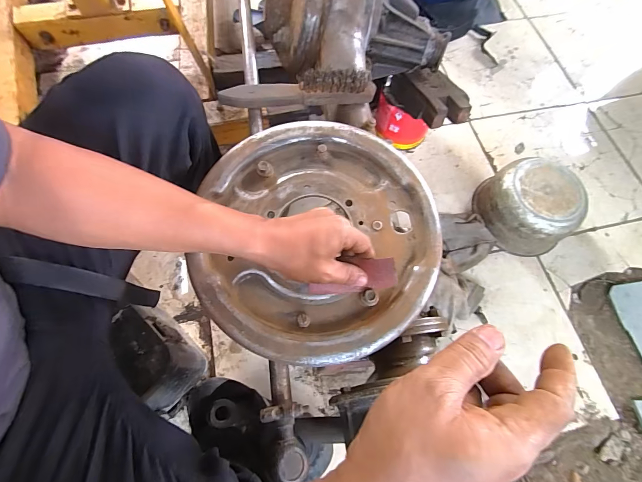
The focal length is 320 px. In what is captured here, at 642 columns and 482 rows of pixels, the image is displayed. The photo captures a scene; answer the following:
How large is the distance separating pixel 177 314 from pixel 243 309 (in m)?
0.415

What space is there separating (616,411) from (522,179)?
1.658 feet

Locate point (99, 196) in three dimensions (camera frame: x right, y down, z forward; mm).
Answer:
(-181, -36, 261)

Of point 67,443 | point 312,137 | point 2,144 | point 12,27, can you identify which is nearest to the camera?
point 2,144

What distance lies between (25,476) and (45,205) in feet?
0.716

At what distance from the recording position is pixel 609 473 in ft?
1.979

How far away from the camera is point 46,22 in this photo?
0.756 m

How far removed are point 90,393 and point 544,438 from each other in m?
0.366

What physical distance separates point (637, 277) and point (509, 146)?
0.431 m

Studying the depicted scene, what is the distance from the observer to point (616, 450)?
2.028 ft

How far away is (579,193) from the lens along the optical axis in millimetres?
693

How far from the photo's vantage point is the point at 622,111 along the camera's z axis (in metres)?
0.924

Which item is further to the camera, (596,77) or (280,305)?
(596,77)

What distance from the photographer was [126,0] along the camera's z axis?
78.3cm

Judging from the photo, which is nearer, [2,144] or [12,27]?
[2,144]

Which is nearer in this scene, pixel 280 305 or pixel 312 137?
pixel 280 305

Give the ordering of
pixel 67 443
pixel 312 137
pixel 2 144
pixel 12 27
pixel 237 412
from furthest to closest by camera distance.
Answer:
pixel 12 27 > pixel 312 137 > pixel 237 412 > pixel 67 443 > pixel 2 144

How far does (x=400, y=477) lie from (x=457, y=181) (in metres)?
0.818

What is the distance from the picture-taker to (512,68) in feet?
3.243

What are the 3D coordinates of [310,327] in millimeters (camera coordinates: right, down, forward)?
(-12, 99, 363)

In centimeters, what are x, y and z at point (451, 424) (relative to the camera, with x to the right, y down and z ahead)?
(6.5, 9.2, 15.9)

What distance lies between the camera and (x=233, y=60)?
2.518ft

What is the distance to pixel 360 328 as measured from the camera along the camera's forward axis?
350 mm
